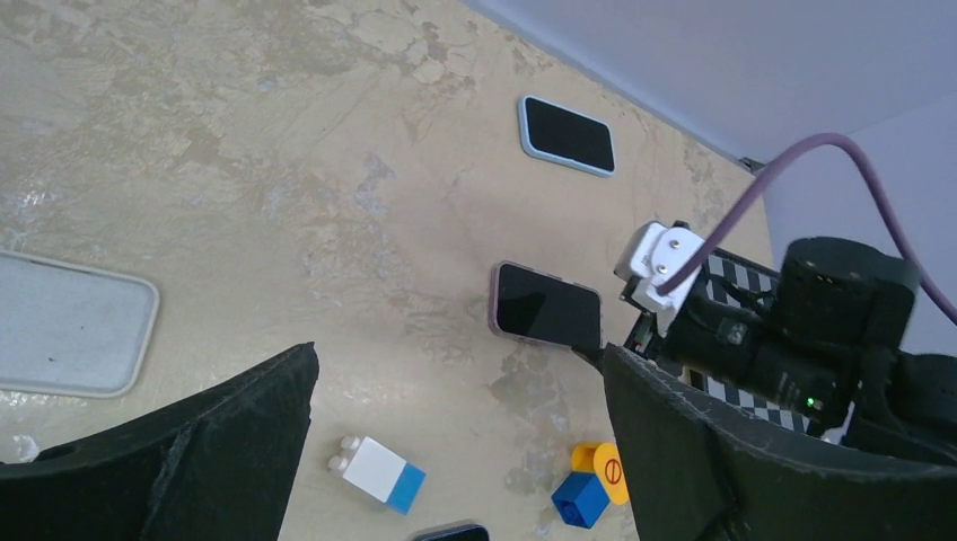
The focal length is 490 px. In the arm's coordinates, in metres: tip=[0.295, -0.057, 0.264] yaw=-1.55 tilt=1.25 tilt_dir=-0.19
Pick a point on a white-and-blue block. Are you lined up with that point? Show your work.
White-and-blue block: pixel (367, 464)
Spot straight below the gripper: (276, 407)
Error right in the picture ≈ 0.060 m
Error up in the picture ≈ -0.037 m
Picture right, in the arm's axes = (cos(yaw), sin(yaw)) = (cos(-1.55), sin(-1.55)) = (0.021, -1.000)
Picture up, in the arm's axes = (-sin(yaw), cos(yaw)) = (1.000, 0.021)
Move = error right · picture right + error up · picture up = 0.060 · (0.021, -1.000) + (-0.037) · (1.000, 0.021) = (-0.036, -0.061) m
Goal = tip + move = (0.295, -0.057) + (-0.036, -0.061) = (0.259, -0.118) m
Distance to move = √((-0.036)² + (-0.061)²) = 0.071 m
Lined up (within 0.02 m)? 0.071 ≥ 0.02, so no
